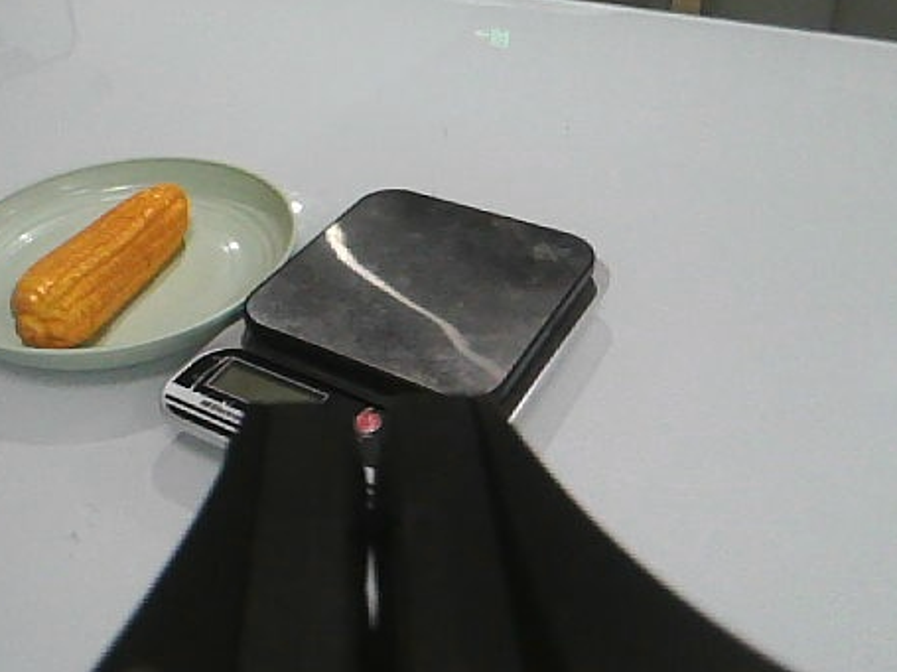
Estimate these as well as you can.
**Question:** Suppose the lens faces north horizontally: is the plate near column 241, row 231 more to the east or west of the image centre?
**Answer:** west

**Question:** Sliding the camera sideways to centre the plate near column 241, row 231, which way should it move, left or right?
**Answer:** left

